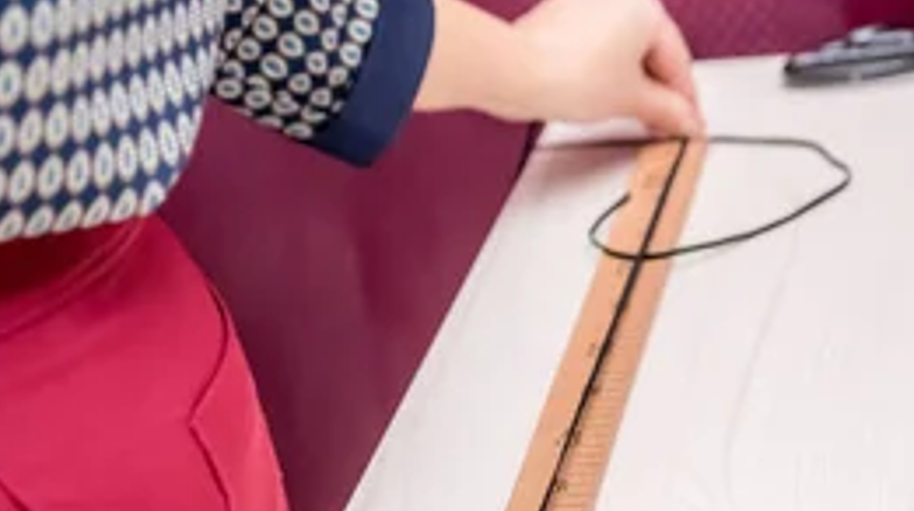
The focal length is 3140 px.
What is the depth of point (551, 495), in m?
1.60
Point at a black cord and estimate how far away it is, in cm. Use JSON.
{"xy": [730, 236], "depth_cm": 184.5}
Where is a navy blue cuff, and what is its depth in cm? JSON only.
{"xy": [383, 71], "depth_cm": 179.4}
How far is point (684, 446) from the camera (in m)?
1.62
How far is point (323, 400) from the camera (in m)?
2.27
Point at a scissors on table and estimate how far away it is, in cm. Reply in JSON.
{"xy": [887, 54], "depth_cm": 201.3}
